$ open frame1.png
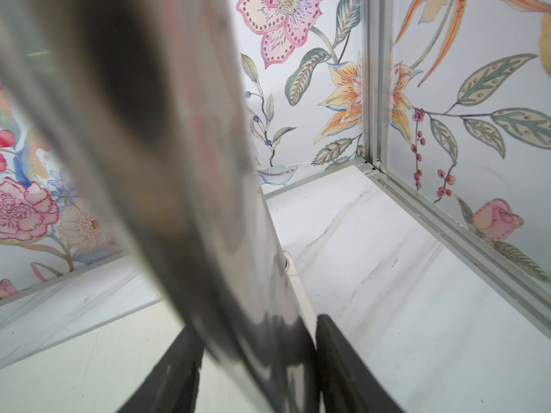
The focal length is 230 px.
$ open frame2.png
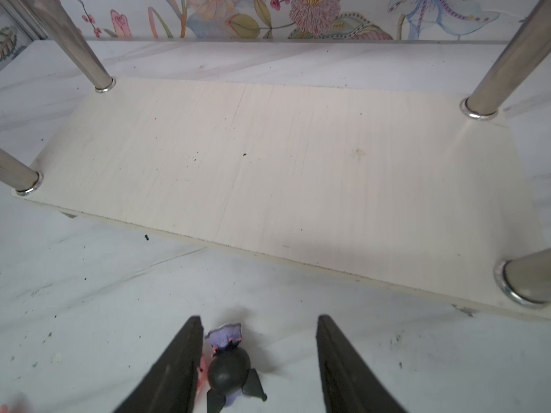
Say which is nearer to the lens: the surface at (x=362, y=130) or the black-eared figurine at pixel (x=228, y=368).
The black-eared figurine at pixel (x=228, y=368).
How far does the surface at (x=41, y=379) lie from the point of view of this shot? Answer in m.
0.218 m.
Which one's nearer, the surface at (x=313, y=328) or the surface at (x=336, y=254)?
The surface at (x=336, y=254).
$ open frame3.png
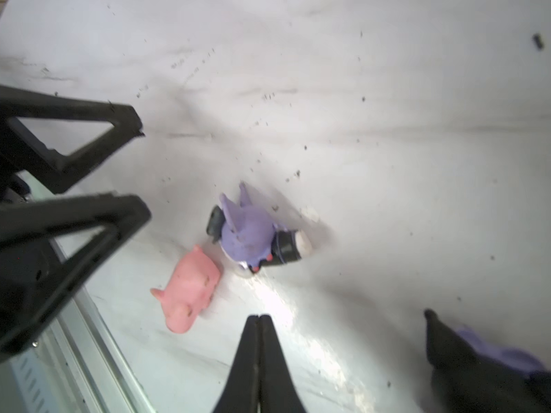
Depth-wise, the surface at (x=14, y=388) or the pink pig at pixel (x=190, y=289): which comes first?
The pink pig at pixel (x=190, y=289).
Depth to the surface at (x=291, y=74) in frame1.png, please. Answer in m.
0.431 m.
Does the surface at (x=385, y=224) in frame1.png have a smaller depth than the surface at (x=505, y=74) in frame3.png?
Nope.
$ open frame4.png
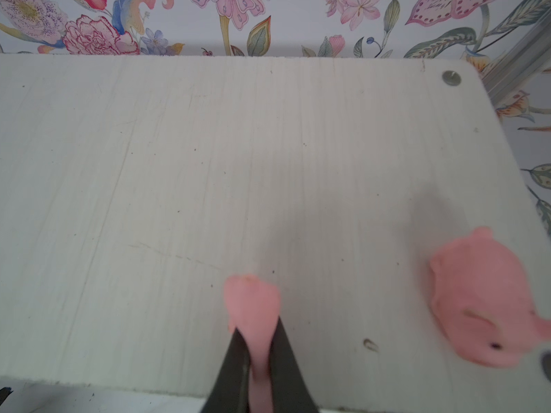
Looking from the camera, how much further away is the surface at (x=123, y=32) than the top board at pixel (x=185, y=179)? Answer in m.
0.268 m.
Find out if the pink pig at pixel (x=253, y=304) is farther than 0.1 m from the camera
Nope.
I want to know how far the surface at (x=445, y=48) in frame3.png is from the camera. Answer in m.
0.131 m.
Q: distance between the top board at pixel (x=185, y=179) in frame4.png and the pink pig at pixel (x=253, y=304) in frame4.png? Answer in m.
0.083 m.
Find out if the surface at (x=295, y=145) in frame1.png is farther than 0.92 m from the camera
Nope.
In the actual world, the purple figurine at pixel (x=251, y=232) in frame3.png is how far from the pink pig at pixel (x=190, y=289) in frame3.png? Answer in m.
0.054 m.
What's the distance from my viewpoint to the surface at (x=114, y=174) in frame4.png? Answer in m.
0.134 m.
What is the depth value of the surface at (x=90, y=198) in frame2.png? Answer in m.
0.227 m.
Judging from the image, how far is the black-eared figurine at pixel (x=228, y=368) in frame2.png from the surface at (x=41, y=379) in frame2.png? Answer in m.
0.199 m.
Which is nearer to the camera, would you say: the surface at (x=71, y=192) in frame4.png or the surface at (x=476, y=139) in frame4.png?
The surface at (x=71, y=192) in frame4.png.
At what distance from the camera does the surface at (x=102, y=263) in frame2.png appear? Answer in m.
0.265 m.
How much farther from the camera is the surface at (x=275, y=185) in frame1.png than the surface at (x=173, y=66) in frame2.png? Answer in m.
0.127 m.
